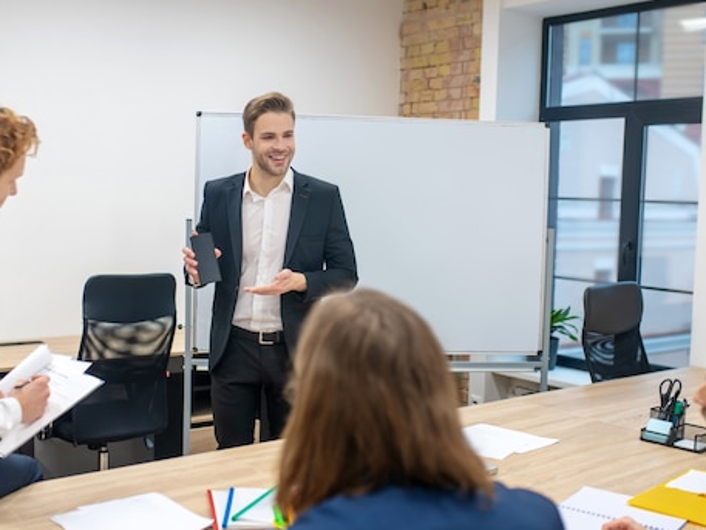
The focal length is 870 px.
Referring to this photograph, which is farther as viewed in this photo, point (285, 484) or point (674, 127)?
point (674, 127)

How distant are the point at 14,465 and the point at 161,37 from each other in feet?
10.6

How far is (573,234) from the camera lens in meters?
5.41

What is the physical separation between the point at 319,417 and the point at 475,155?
3.36 metres

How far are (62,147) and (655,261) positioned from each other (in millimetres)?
3294

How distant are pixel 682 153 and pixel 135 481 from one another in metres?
3.75

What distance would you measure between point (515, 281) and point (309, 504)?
11.0 ft

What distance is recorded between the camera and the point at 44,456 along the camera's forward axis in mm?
4391

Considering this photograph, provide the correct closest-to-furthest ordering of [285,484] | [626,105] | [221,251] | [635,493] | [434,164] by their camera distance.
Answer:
[285,484]
[635,493]
[221,251]
[434,164]
[626,105]

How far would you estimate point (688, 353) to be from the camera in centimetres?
488

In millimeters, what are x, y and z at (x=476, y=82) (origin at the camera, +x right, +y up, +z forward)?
(763, 1126, 5368)

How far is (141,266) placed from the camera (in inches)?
188

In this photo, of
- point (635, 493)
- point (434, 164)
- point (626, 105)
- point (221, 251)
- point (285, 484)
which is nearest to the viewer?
point (285, 484)

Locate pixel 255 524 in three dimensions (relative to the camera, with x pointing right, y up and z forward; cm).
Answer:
(-21, -56, 187)

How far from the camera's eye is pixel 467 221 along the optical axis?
427 cm

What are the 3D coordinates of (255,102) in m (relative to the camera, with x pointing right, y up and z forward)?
(-0.35, 0.58, 3.07)

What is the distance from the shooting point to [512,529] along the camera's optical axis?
101cm

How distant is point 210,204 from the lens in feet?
10.7

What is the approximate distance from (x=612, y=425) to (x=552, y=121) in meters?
2.99

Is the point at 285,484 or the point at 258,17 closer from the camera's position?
the point at 285,484

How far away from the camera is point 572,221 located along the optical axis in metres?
5.42

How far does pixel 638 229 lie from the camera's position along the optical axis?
495 cm

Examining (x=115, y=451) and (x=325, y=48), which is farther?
(x=325, y=48)
